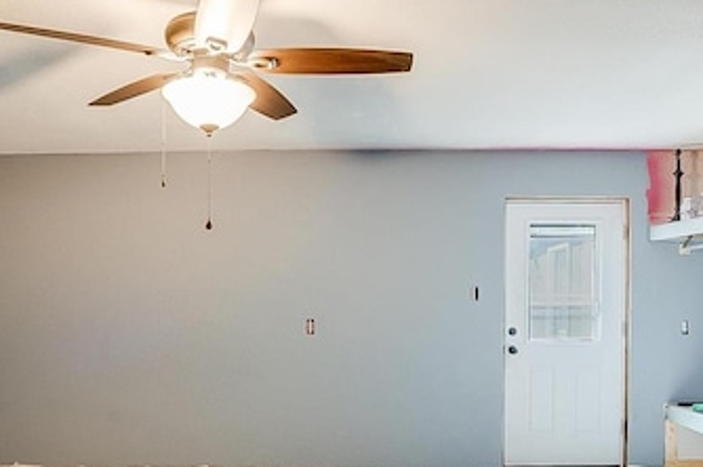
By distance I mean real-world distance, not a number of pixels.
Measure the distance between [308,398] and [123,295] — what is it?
155 cm

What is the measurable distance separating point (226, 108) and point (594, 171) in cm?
334

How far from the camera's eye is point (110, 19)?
2.41 m

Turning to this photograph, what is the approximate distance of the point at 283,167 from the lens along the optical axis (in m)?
4.55

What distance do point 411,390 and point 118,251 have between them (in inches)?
92.8

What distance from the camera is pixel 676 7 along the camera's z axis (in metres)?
2.45

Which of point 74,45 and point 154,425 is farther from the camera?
point 154,425

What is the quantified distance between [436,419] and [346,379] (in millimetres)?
711

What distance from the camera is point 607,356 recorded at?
4.56 metres

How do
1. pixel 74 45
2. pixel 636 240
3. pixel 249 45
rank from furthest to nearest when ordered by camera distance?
pixel 636 240, pixel 74 45, pixel 249 45

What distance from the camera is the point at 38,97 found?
3263 millimetres

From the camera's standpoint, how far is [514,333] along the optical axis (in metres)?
4.54

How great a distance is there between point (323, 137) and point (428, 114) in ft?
2.57

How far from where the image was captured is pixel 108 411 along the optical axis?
4344 mm

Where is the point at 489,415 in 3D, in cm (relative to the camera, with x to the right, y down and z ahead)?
(98, 132, 440)

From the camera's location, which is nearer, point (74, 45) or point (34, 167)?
point (74, 45)

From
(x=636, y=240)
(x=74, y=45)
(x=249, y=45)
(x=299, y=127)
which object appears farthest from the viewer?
(x=636, y=240)

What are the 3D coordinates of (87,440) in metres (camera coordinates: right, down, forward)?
(-1.96, 1.53, 4.32)

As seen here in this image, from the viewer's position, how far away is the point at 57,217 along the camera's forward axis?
4485 mm

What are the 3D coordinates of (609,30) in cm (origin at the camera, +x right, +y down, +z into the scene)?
(99, -77, 262)

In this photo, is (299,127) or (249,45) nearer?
(249,45)

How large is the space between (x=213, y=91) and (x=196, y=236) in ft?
8.44

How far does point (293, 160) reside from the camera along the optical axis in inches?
179
